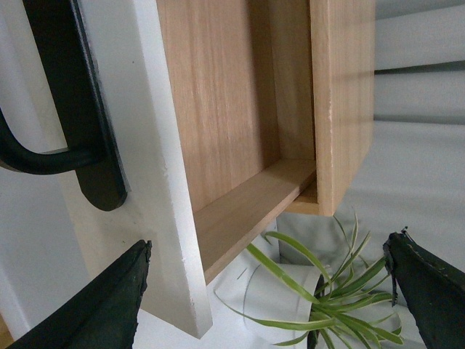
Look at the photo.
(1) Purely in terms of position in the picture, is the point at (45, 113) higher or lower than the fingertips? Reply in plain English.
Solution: The point at (45, 113) is higher in the picture.
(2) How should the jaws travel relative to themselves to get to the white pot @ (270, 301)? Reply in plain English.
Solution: 57 mm right, 368 mm down and 252 mm forward in the gripper frame.
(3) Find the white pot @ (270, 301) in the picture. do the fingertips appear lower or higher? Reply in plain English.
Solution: The fingertips are higher in the picture.
